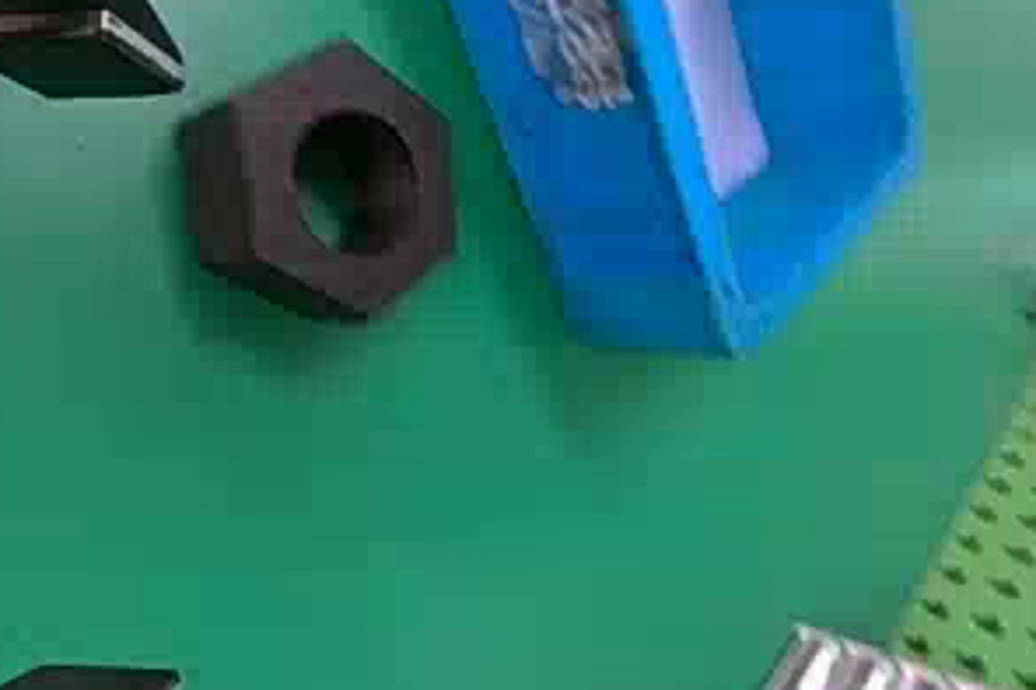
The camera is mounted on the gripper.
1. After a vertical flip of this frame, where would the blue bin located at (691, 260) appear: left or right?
right
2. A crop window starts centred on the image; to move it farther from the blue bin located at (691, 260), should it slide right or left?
left
